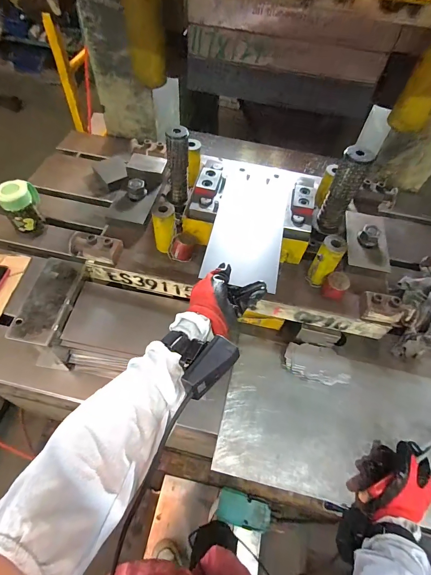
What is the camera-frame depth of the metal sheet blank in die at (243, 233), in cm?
55.6
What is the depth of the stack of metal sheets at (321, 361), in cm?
62.7
